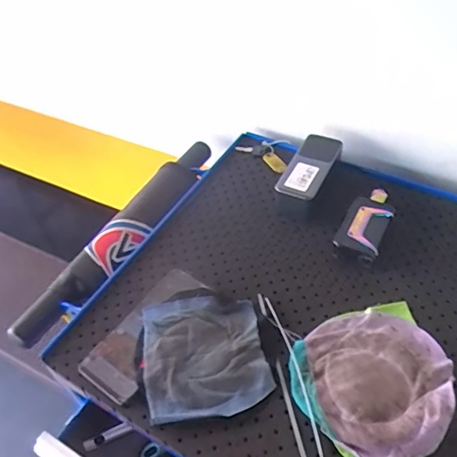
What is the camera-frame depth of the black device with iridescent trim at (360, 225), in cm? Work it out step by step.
Opposite edges: (384, 190), (351, 256)
Actual span across the view ≈ 9.5 cm
Span in the image = √((384 − 351)² + (256 − 190)²) = 74 px
Focal length ≈ 480 px
Distance from the camera = focal length × actual span / span in the image = 480 × 9.5 / 74 = 61.6 cm
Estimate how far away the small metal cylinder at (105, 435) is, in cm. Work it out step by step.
Opposite edges: (83, 448), (131, 426)
Actual span across the view ≈ 6.2 cm
Span in the image = √((131 − 83)² + (448 − 426)²) = 53 px
Distance from the camera = focal length × actual span / span in the image = 480 × 6.2 / 53 = 56.2 cm
